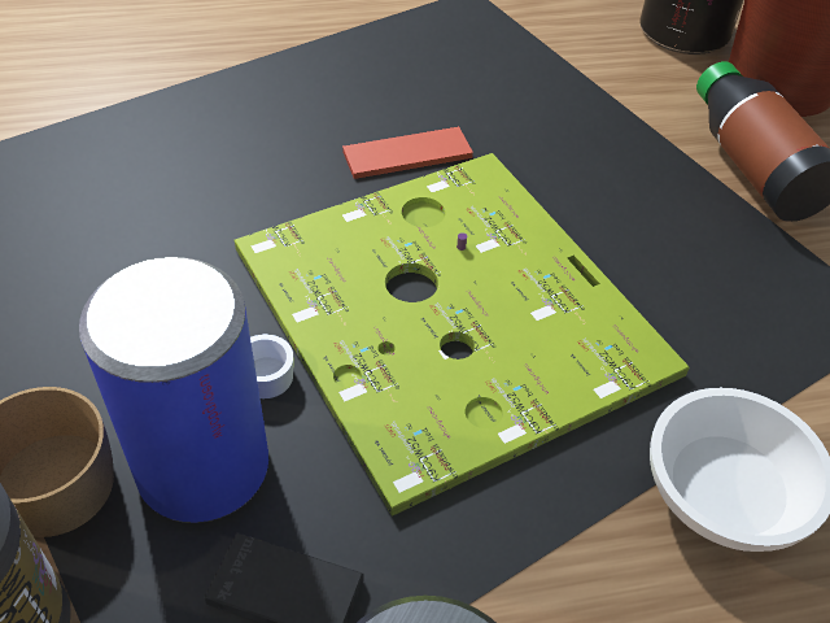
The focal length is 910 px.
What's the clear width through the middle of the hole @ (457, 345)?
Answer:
~0.8 inches
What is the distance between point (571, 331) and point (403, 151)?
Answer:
~7.4 inches
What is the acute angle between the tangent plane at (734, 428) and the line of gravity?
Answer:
~42 degrees
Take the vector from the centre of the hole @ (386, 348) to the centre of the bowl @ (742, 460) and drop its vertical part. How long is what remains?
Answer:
~7.5 inches
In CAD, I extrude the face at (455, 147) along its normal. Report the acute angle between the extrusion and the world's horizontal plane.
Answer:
~90 degrees
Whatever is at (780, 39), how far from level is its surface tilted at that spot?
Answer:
~86 degrees
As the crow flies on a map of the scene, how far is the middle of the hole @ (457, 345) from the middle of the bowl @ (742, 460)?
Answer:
~6.2 inches
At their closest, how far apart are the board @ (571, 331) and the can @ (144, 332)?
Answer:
~1.5 inches
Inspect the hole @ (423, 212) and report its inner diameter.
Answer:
~1.1 inches
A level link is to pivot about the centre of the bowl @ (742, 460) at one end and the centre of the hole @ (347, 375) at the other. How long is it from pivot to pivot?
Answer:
~8.0 inches
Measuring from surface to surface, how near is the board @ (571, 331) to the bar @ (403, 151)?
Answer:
~0.4 inches
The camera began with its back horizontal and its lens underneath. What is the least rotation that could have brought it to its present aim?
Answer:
~41 degrees
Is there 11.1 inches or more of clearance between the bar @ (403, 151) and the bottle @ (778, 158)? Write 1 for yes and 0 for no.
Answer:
0
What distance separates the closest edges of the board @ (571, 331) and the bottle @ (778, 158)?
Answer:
~5.0 inches
